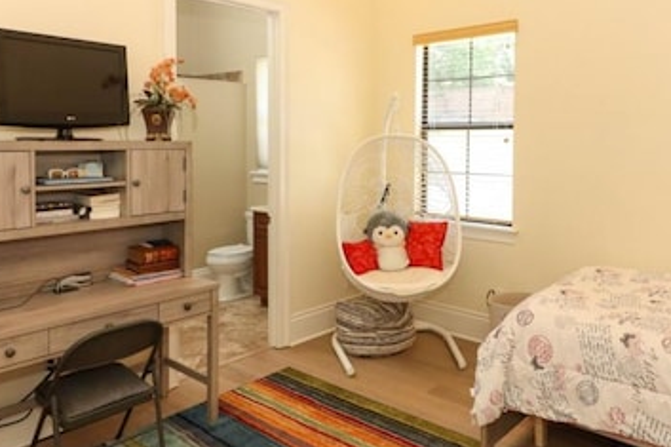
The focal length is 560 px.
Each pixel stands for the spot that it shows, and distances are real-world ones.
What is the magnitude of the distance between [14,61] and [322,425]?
2149 mm

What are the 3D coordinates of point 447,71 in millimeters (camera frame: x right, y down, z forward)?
(814, -1100, 3893)

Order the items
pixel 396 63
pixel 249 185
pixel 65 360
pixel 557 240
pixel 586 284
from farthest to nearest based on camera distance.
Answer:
pixel 249 185, pixel 396 63, pixel 557 240, pixel 586 284, pixel 65 360

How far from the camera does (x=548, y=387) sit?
2.29 meters

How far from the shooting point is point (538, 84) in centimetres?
335

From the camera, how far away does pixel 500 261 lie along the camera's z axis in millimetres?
3714

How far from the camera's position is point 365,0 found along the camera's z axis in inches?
161

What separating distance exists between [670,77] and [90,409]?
3135 millimetres

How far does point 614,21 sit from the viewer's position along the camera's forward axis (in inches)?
117

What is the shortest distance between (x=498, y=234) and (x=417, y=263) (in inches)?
22.7

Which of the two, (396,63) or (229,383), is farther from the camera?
(396,63)

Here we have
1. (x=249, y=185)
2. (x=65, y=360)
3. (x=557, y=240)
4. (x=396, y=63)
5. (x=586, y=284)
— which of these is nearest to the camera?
(x=65, y=360)

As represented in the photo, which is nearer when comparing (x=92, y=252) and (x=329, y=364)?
(x=92, y=252)

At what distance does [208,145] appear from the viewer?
5298mm

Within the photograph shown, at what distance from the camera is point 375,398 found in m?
3.15

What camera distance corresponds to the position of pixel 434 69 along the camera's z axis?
13.0 feet

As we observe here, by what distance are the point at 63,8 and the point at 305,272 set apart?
2.17m

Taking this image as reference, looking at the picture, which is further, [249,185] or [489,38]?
[249,185]

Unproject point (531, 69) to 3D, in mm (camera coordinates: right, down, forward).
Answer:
(1244, -976, 3378)

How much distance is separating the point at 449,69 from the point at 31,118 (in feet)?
8.59

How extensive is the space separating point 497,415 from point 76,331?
5.72 feet

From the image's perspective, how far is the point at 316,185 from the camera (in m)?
3.95

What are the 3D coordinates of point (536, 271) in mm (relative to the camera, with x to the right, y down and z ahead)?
(1283, 292, 3522)
